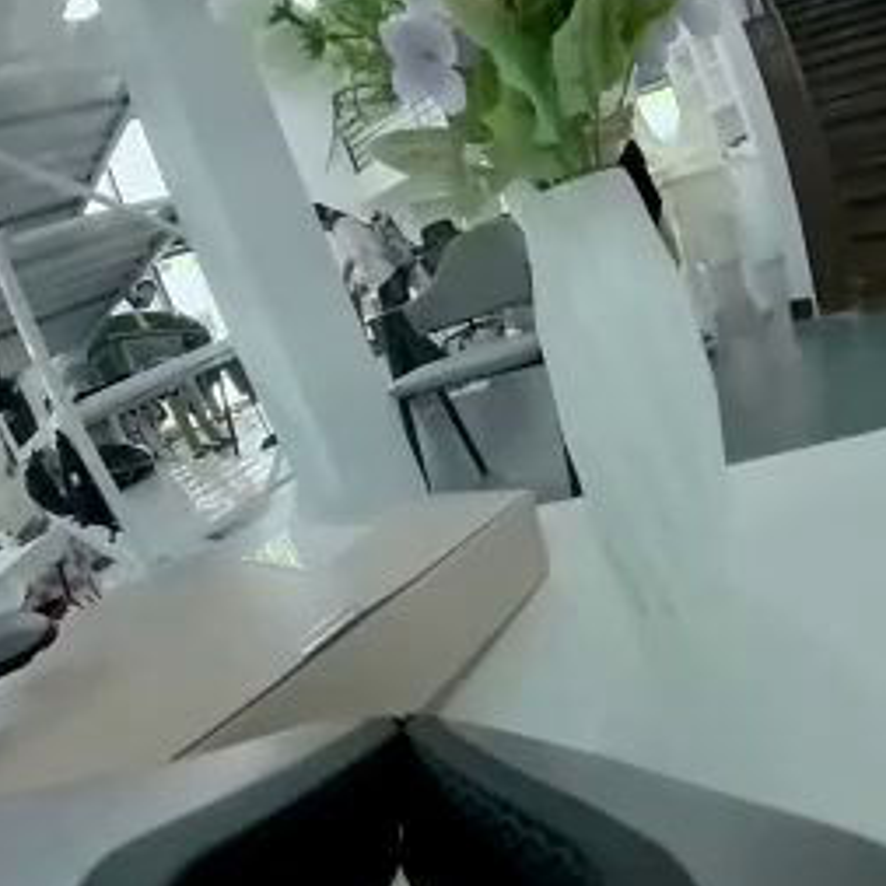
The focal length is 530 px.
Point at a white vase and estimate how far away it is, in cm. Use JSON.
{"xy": [632, 379], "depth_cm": 21.4}
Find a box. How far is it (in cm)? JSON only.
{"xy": [320, 593], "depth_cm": 26.9}
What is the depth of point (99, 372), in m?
1.628
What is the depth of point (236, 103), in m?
1.072
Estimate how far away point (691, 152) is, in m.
2.175
